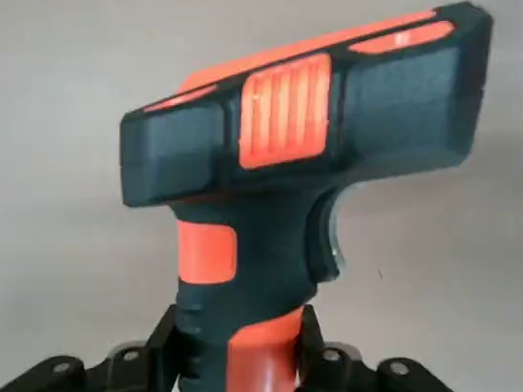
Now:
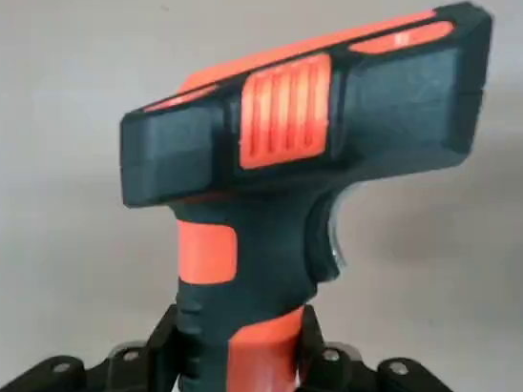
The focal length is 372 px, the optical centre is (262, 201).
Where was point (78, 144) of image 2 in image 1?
[4, 112]
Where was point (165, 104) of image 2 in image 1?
on the gripper
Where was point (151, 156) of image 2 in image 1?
moved
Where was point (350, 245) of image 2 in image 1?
hidden
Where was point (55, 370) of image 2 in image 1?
on the gripper
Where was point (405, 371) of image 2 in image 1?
on the gripper
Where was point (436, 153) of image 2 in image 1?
on the gripper
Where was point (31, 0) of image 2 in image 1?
out of view
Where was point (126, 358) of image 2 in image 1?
on the gripper
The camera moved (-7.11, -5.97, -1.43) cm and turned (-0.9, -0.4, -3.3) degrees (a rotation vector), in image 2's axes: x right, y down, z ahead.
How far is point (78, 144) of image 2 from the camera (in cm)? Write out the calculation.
Match in image 1: (4, 112)
Lens distortion: small
With the camera's turn undone = (4, 112) rotated by (0.9, 0.4, 3.3) degrees = (12, 92)
Parallax in x = 12 − 78 = -66 px
Pixels from centre = 12 − 262 = -250 px
Depth = (focal length × move right − pixels from centre × move ahead) / parallax = (372 × (-7.11) − (-250) × (-1.43)) / (-66) = (-2644.92 − 357.5) / (-66) = -3002.42 / (-66) = 45.5 cm
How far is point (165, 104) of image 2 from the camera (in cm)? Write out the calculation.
Match in image 1: it moves with the camera, so can't triangulate
Depth by eye ≈ 9.8 cm
